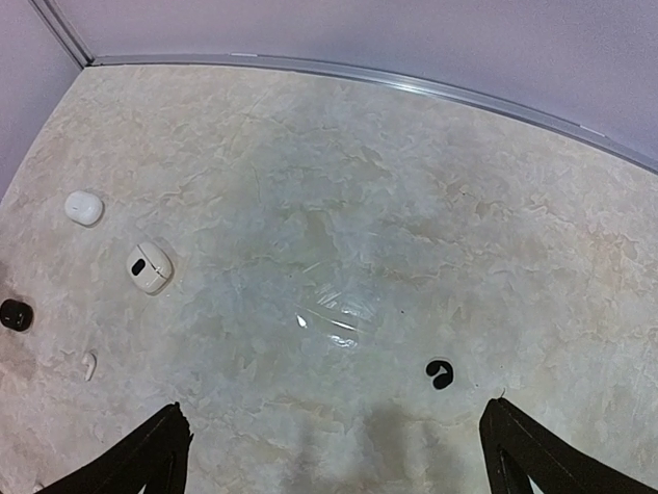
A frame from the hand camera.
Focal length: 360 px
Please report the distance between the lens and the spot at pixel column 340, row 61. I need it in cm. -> 44.7 cm, roughly.
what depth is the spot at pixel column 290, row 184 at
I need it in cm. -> That's 37.5 cm.
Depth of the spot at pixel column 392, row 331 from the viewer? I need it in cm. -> 31.3 cm.
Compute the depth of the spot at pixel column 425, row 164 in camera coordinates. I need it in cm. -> It's roughly 37.0 cm from the lens.
